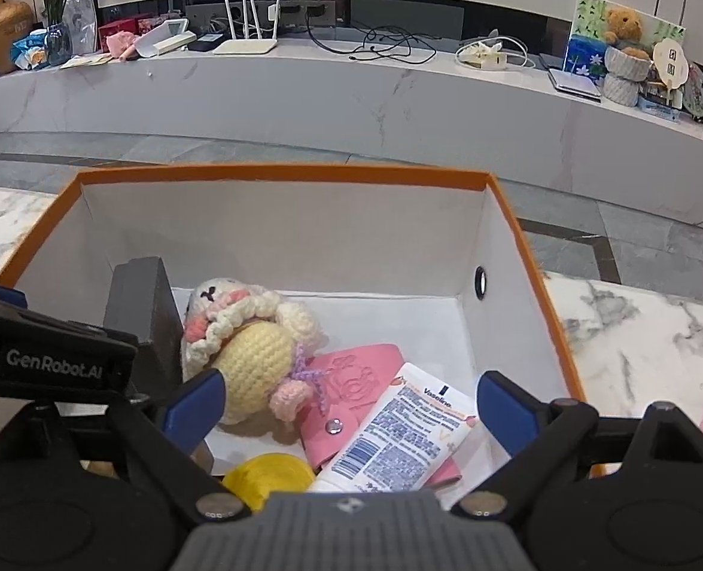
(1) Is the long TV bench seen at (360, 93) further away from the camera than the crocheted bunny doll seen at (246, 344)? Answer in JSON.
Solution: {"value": true}
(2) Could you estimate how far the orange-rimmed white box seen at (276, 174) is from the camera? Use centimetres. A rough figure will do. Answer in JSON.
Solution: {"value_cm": 28}
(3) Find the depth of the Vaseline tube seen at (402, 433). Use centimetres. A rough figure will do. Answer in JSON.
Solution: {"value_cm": 23}
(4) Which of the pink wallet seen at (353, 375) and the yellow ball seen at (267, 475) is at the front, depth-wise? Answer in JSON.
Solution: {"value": "yellow ball"}
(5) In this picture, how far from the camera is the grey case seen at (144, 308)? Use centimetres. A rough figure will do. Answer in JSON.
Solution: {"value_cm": 24}
